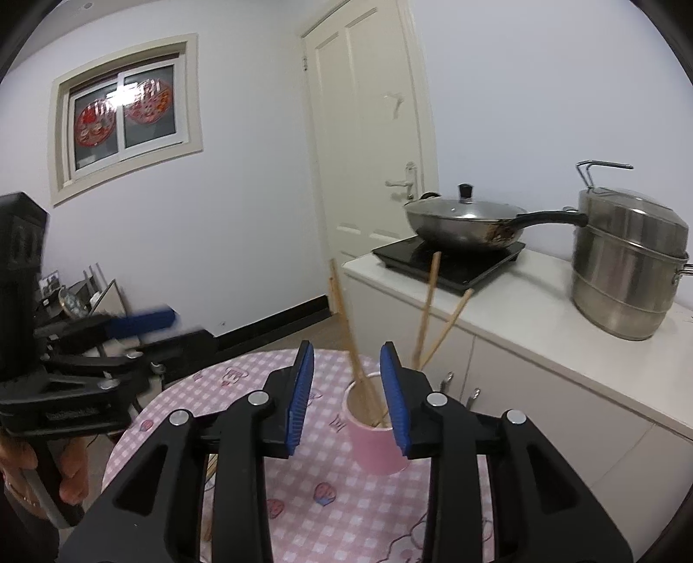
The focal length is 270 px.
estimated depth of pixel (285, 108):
1.42 m
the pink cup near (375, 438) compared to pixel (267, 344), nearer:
the pink cup near (375, 438)
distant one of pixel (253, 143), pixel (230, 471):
pixel (253, 143)
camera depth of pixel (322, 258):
1.90 m
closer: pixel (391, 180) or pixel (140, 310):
pixel (391, 180)
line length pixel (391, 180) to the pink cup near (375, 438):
1.08 m
